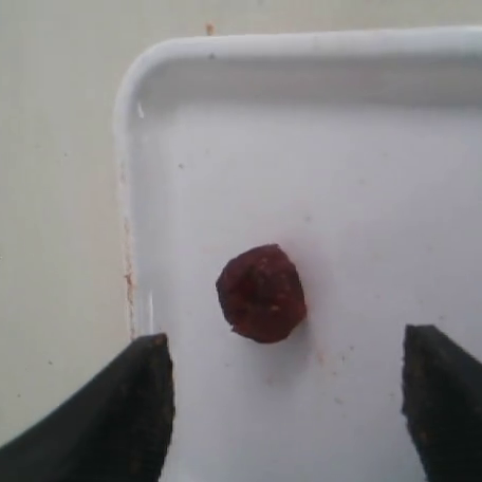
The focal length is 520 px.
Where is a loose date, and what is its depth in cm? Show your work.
Pixel: (261, 293)
Endpoints: (246, 251), (276, 342)
Size in the image = sqrt((276 - 246)^2 + (342 - 251)^2) = 96 px
Physical size ≈ 3.0 cm
Distance from the camera = focal length * physical size / size in the image = 520 * 3.0 / 96 = 16.2 cm
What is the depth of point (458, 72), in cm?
13.4
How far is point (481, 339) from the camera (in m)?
0.15
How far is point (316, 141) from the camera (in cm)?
15.7
